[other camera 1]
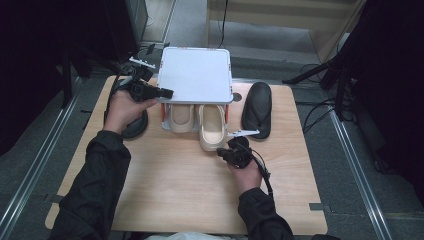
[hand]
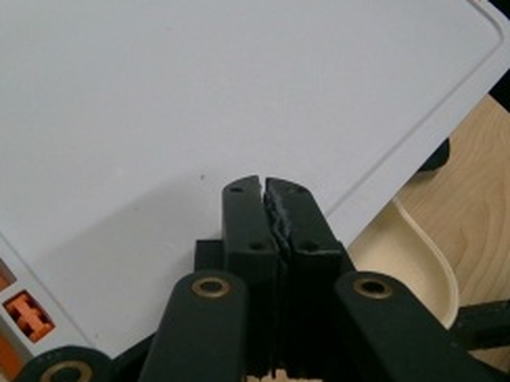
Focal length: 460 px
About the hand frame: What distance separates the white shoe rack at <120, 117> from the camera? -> 11.7 cm
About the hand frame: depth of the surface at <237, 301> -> 6.8 cm
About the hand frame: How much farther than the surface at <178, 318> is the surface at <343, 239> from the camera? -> 5.2 cm
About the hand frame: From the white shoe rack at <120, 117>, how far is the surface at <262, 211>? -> 5.1 cm
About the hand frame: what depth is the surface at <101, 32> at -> 12.9 cm
